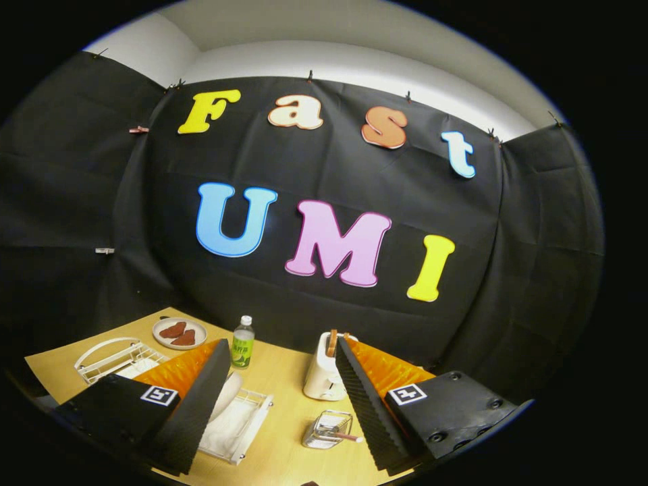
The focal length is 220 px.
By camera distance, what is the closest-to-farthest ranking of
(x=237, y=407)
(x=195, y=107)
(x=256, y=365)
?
1. (x=237, y=407)
2. (x=256, y=365)
3. (x=195, y=107)

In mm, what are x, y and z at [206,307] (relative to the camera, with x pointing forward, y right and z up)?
(815, -498, -319)

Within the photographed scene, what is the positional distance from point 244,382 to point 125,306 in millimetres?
830

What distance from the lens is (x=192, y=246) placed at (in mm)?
804

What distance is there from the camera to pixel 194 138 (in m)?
0.790

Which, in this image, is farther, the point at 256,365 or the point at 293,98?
the point at 293,98

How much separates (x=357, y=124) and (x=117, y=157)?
1165 mm

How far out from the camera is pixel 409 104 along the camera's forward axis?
867mm

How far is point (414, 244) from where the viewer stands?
0.865 meters

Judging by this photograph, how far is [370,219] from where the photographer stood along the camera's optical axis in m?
0.853

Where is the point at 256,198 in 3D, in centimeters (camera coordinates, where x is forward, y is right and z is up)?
(81.9, -26.0, 20.1)

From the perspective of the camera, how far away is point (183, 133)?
2.574 feet

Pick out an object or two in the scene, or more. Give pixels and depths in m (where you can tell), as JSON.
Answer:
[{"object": "wooden table", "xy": [282, 378], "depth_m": 0.552}, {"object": "white toaster", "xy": [321, 378], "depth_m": 0.455}, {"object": "green-labelled water bottle", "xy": [242, 343]}, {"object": "white plate", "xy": [228, 395]}, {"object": "wire dish rack", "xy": [244, 431]}, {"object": "small wire basket", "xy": [326, 430]}]

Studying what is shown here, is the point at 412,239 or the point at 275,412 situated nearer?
the point at 275,412

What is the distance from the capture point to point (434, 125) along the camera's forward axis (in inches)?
34.38

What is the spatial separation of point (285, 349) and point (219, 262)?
1.554 ft

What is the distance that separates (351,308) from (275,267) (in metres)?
0.358

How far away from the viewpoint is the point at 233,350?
52.4 centimetres
